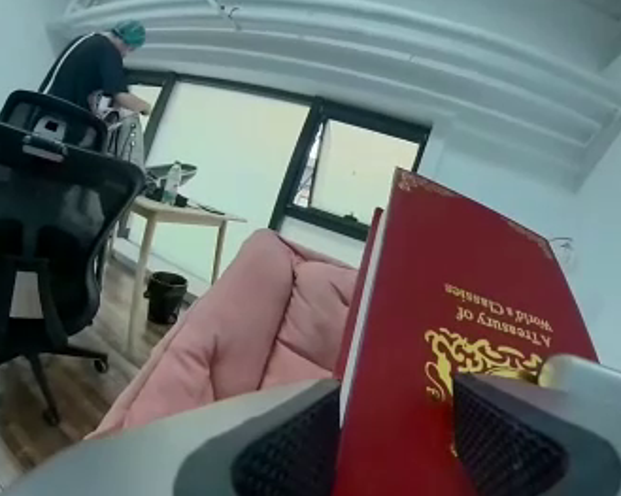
Prompt: what is distance of the book at pixel [444, 310] to the camera
(in centimeters)
Response: 11.4

Prompt: Need depth of point [201, 112] from the camera. (in centimeters)
Response: 251.2

Prompt: How far off is point [257, 110] from whoever took this picture? (in centimeters)
Response: 229.7

